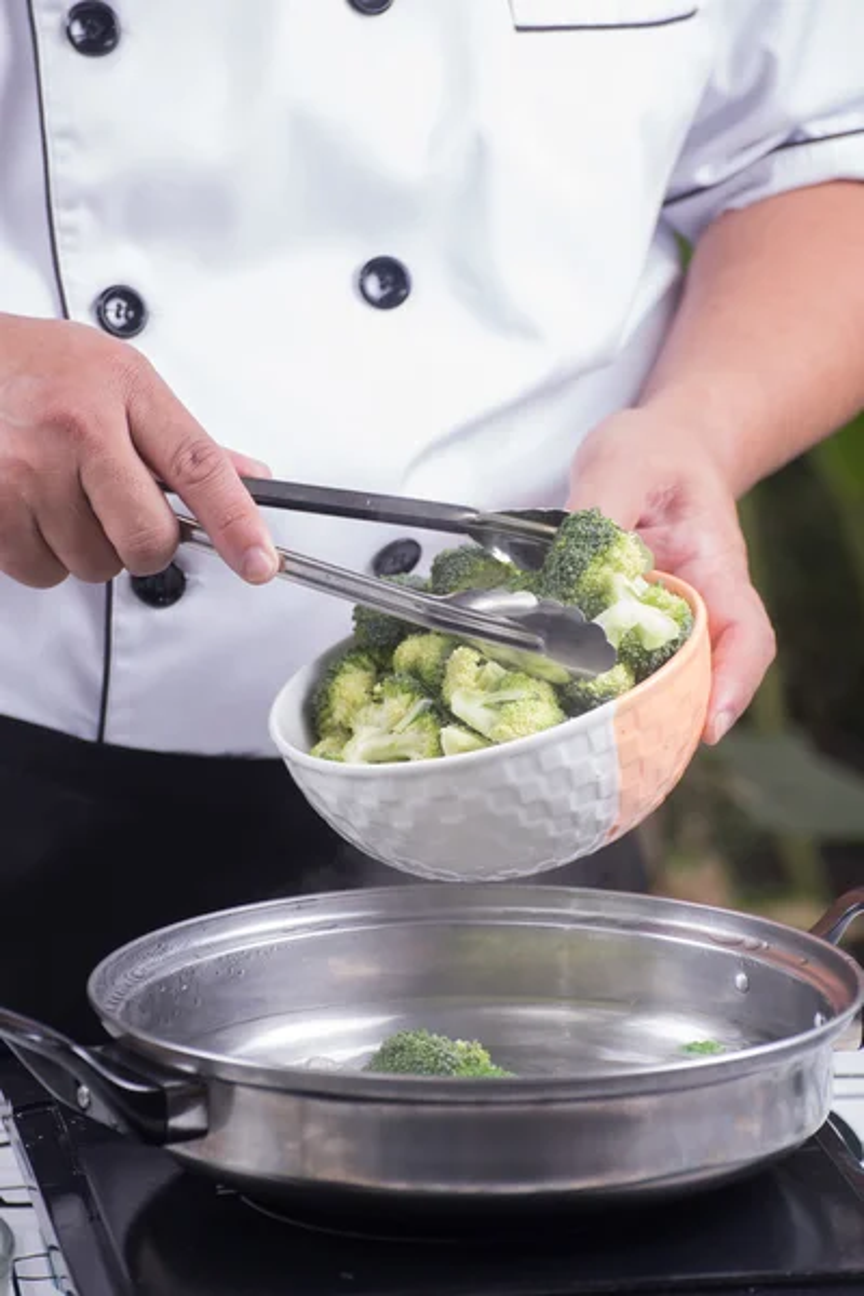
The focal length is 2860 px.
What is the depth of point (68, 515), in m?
1.027
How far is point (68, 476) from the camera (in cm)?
101.4
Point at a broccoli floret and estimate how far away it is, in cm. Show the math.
Pixel: (433, 1057)
Edges: (374, 1055), (508, 1072)
Span in the image = √((508 − 374)² + (1072 − 1055)²) = 135 px
True span ≈ 4.5 cm
Depth = focal length × true span ÷ span in the image = 2860 × 4.5 ÷ 135 = 95.3 cm
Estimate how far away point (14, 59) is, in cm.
112.5
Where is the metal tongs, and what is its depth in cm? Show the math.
Pixel: (441, 612)
Edges: (178, 517), (614, 651)
Span in the image = √((614 − 178)² + (651 − 517)²) = 456 px
True span ≈ 16.0 cm
Depth = focal length × true span ÷ span in the image = 2860 × 16.0 ÷ 456 = 100.4 cm
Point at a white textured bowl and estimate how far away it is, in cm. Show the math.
Pixel: (513, 780)
Edges: (322, 815), (698, 737)
Span in the image = √((698 − 322)² + (815 − 737)²) = 384 px
True span ≈ 13.3 cm
Depth = focal length × true span ÷ span in the image = 2860 × 13.3 ÷ 384 = 99.1 cm
